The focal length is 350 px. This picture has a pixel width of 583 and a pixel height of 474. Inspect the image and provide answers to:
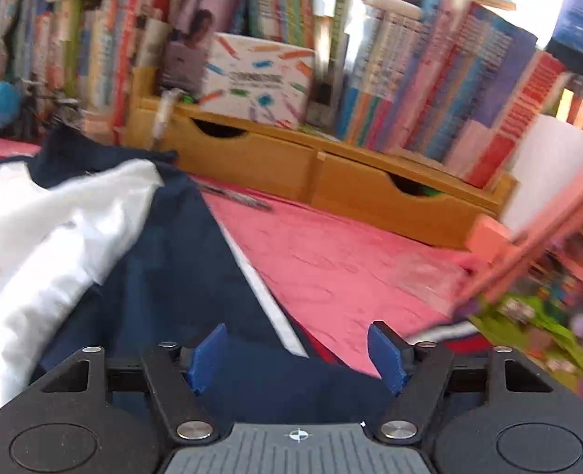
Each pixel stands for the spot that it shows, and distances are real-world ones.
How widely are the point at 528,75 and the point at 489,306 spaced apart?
11.86 inches

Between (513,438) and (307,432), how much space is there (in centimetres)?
3.9

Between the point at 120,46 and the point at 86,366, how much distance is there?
0.461 meters

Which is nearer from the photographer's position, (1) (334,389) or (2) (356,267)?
(1) (334,389)

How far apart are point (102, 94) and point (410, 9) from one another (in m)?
0.426

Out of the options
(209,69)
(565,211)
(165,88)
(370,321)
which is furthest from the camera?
(165,88)

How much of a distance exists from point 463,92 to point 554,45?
157mm

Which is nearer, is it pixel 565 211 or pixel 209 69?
pixel 565 211

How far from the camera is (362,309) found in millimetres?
330

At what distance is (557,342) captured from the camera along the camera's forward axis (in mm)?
240

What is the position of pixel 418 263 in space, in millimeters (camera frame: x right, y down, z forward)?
(156, 33, 411)

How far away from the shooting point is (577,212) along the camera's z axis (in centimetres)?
19.9

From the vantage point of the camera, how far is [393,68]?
0.361 meters

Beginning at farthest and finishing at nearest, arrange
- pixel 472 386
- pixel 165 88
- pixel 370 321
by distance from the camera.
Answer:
pixel 165 88 > pixel 370 321 > pixel 472 386

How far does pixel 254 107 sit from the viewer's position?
1.286 ft

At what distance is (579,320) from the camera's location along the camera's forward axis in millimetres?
224

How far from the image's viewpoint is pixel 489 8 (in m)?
0.335

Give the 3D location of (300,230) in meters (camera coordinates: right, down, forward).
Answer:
(0.011, -0.008, 0.424)

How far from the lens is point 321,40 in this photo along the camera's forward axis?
0.395 metres

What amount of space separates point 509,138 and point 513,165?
3.8 cm

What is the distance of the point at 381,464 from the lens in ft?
0.153

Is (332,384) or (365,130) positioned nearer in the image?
(332,384)

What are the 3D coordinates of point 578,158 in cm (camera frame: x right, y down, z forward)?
(30.2, -8.6, 26.8)
